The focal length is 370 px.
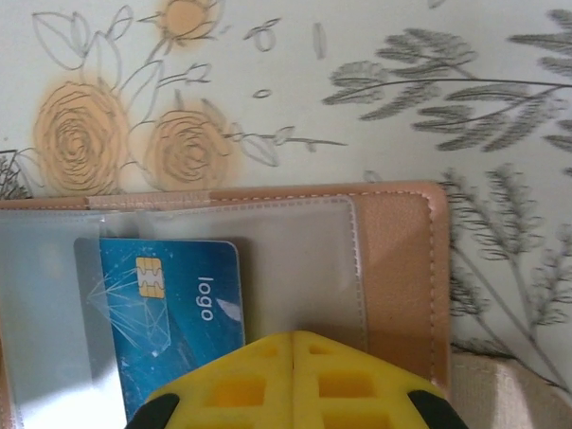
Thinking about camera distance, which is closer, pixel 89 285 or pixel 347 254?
pixel 347 254

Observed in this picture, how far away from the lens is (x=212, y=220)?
0.340 feet

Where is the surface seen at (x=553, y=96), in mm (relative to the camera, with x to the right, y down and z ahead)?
(55, -25, 75)

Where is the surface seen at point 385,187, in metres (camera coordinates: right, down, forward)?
(0.024, -0.007, 0.088)

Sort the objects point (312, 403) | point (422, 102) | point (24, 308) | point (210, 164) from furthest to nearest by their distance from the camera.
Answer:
1. point (24, 308)
2. point (210, 164)
3. point (422, 102)
4. point (312, 403)

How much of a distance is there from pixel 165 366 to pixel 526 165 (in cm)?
11.0

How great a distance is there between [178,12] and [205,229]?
6.1 cm

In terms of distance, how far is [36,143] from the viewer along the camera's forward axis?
0.411 feet

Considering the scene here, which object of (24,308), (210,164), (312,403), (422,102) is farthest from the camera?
(24,308)

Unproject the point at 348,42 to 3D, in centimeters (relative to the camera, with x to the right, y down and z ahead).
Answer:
(1.5, -4.1, 8.8)

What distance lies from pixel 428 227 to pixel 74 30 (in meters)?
0.120

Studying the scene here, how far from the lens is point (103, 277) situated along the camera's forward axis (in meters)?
0.116

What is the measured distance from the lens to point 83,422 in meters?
0.131

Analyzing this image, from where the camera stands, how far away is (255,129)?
98 millimetres

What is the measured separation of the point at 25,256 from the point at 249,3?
0.114 metres

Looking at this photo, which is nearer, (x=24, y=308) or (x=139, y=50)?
(x=139, y=50)

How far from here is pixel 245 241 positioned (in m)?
0.101

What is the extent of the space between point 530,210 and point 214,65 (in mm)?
85

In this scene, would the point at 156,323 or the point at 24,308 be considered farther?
the point at 24,308

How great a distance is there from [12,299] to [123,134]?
79 millimetres

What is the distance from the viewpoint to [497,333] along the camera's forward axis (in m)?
0.084

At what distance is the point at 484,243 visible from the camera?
83 mm

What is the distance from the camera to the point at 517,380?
0.084m
